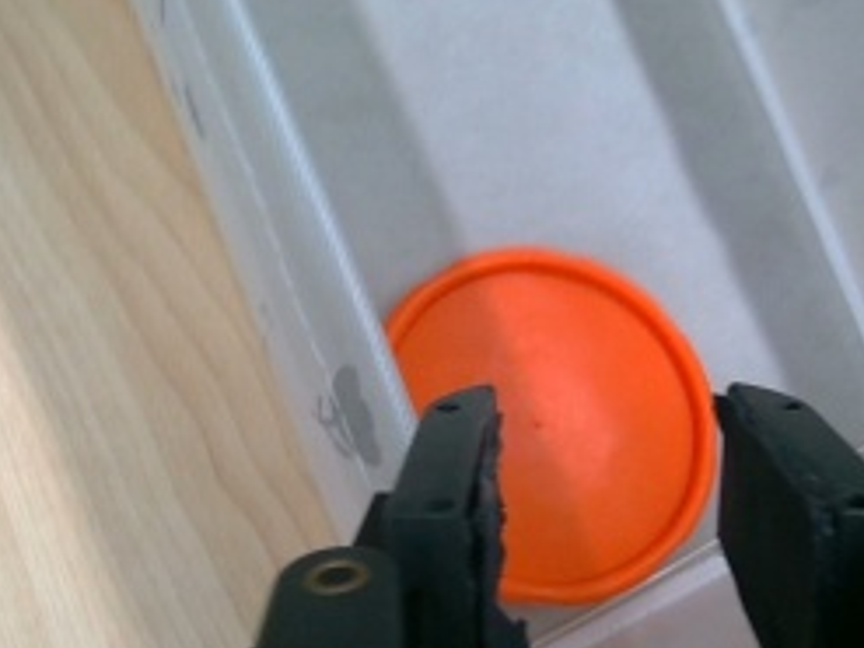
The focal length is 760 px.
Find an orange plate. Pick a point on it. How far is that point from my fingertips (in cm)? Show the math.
Where the fingertips would meet: at (608, 436), depth ≈ 11.2 cm
Orange plate: at (529, 324), depth ≈ 31.4 cm
Ahead = object depth - fingertip depth = 31.4 - 11.2 = 20.2 cm
Right of the fingertips ≈ -1.6 cm
Down from the fingertips ≈ -3.4 cm
Straight-line distance = √(ahead² + right² + down²) = √(20.2² + (-1.6)² + (-3.4)²) = 20.5 cm
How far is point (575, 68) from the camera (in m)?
0.36
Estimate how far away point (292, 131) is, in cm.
12.6
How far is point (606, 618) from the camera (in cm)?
32.7
